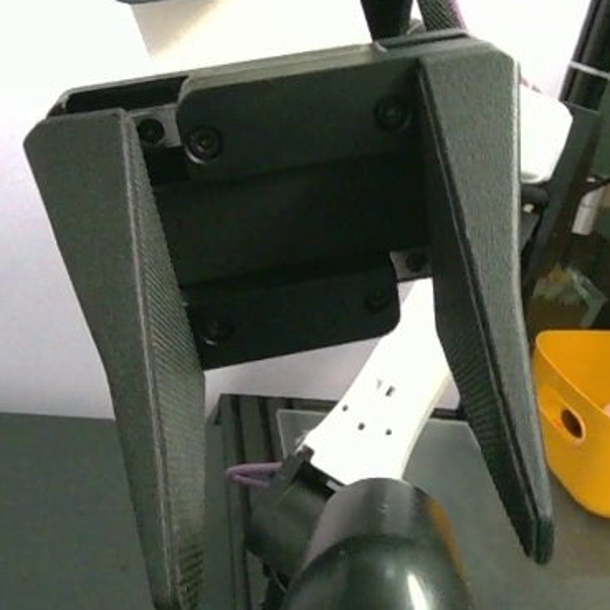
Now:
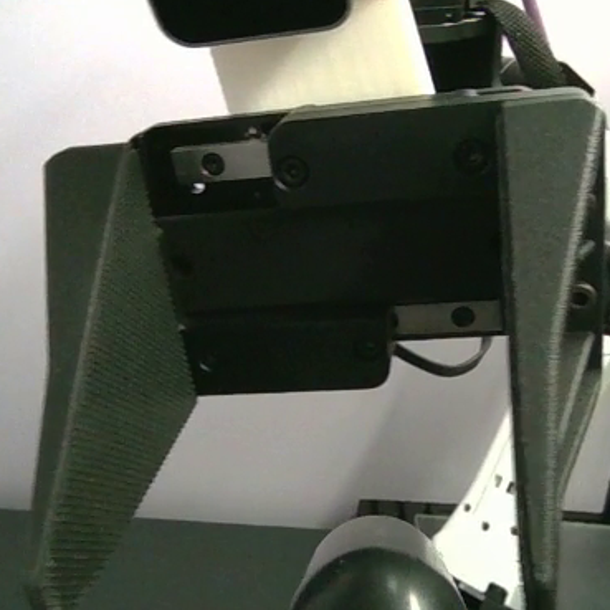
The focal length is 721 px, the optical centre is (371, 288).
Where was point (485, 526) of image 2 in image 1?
[361, 426]
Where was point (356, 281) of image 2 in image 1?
moved
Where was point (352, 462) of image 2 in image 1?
hidden
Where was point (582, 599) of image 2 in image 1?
[434, 488]
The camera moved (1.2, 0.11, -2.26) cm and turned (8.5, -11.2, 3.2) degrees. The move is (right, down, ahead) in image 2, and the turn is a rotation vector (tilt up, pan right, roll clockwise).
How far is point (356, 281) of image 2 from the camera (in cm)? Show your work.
In image 1: it moved, so can't triangulate
Depth by eye ≈ 17.2 cm
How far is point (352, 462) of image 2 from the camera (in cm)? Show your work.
In image 1: hidden, so can't triangulate
Depth by eye ≈ 77.4 cm
